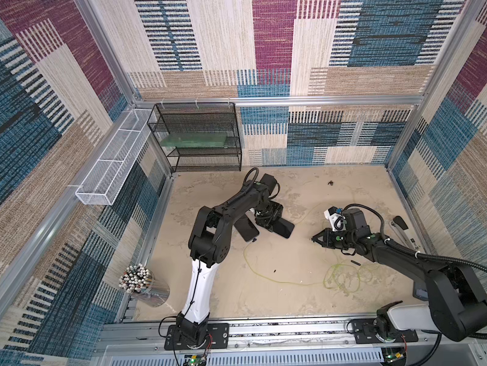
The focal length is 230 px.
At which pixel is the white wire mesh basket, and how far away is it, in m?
(104, 179), 0.731 m
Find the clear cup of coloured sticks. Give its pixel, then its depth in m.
(138, 280), 0.684 m
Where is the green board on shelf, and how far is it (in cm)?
(167, 140), 104.8 cm
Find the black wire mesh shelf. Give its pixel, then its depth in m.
(198, 137), 1.078 m
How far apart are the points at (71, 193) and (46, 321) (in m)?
0.322
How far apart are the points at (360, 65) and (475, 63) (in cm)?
35.1
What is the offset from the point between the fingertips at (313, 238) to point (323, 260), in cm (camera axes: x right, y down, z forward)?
4.6, 9.4, 3.1
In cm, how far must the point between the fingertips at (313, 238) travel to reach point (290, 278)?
17.1
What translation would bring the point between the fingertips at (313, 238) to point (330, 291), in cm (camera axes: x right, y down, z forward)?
5.7, 18.4, -4.3
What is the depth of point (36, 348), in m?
0.555
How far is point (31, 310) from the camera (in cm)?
54.4
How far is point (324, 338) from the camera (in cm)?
75.0
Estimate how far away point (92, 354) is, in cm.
72.0
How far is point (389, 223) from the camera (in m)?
1.009
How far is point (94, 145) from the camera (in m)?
0.752
